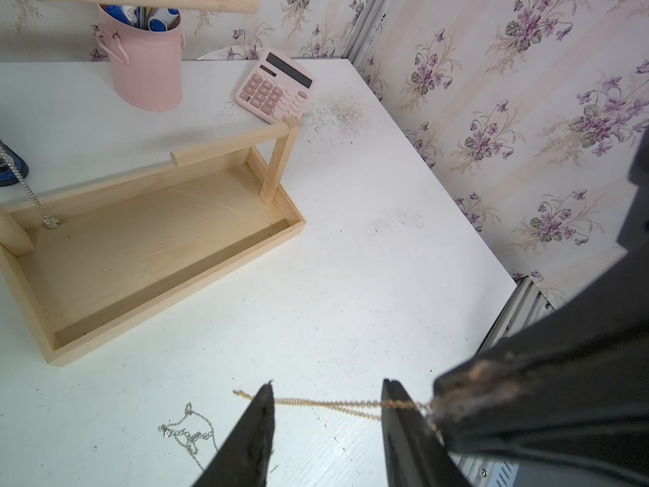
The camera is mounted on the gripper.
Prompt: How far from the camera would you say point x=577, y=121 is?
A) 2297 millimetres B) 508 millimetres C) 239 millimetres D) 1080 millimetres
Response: B

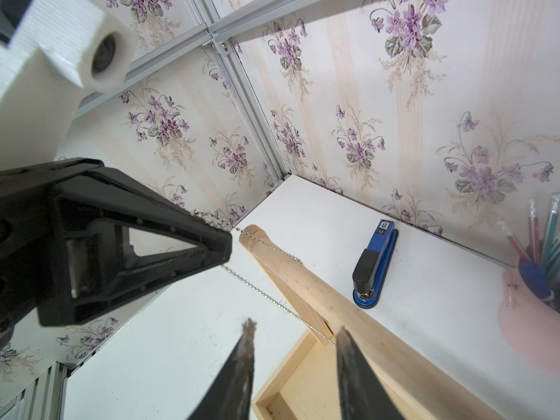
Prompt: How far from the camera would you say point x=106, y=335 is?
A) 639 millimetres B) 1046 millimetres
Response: A

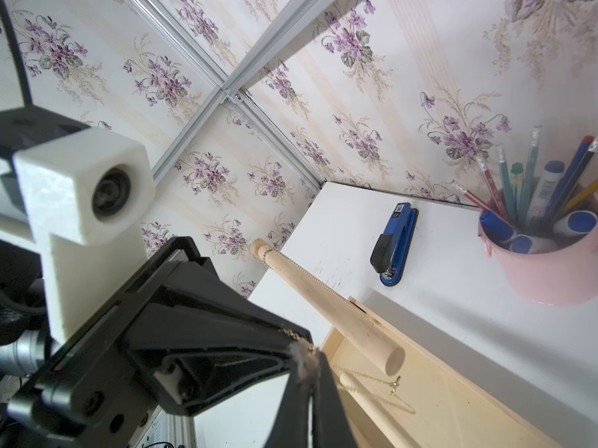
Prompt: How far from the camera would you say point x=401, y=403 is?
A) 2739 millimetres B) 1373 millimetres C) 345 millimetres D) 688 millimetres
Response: C

